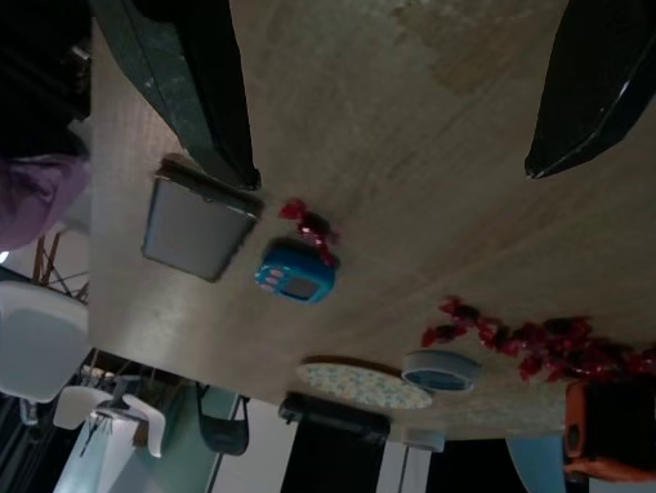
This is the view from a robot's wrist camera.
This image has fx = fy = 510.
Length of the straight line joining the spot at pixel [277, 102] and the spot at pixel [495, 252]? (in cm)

about 17cm

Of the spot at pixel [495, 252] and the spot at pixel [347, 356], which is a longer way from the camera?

the spot at pixel [347, 356]

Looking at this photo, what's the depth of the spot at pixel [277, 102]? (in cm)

about 24cm

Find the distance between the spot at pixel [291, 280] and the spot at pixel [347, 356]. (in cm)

about 25cm

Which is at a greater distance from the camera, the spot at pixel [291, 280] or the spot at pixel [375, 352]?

the spot at pixel [375, 352]

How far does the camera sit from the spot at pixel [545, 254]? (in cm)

about 31cm

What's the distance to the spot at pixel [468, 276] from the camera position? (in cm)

about 36cm

